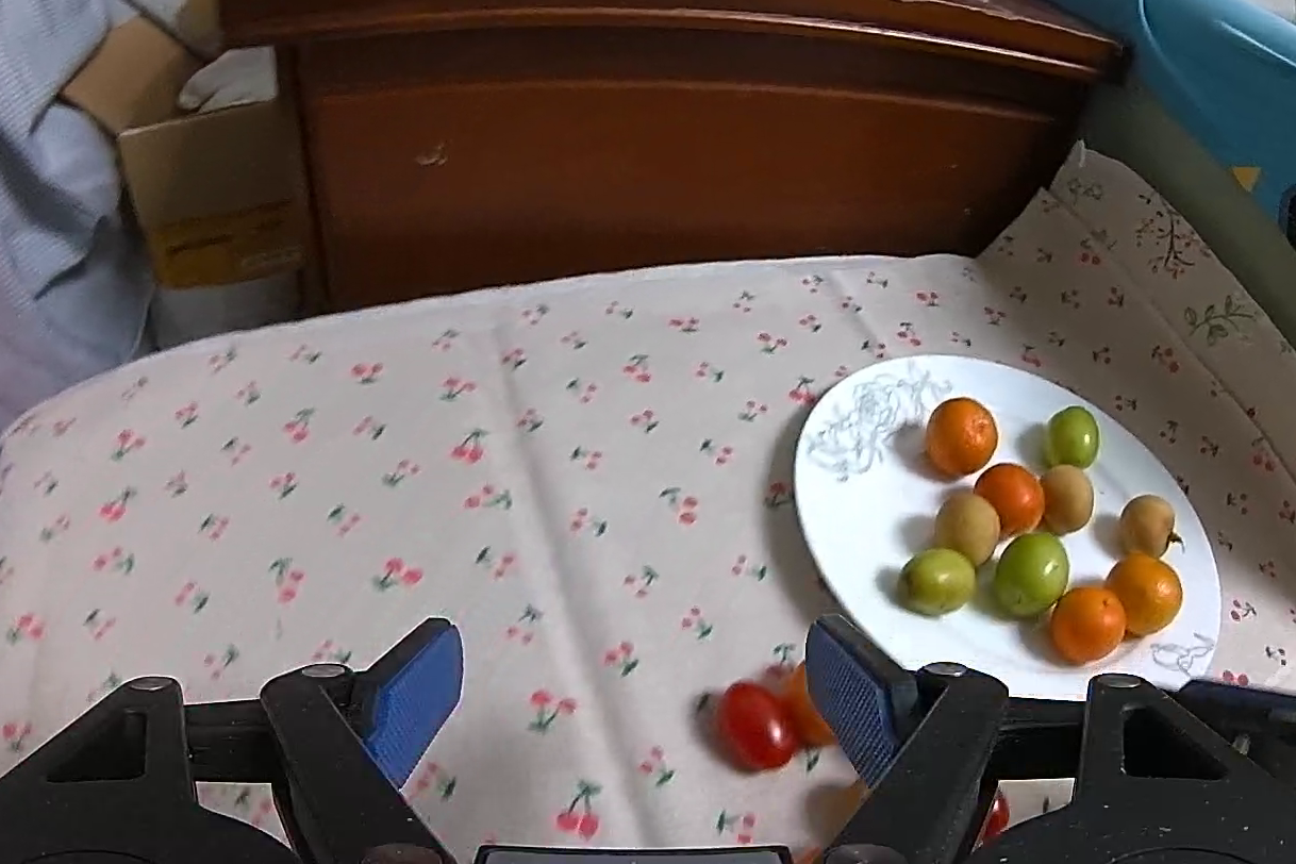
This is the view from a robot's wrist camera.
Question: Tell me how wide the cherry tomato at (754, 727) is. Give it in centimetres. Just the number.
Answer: 2.1

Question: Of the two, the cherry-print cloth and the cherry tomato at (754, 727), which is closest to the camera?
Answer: cherry tomato

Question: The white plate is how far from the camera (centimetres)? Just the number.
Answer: 31.5

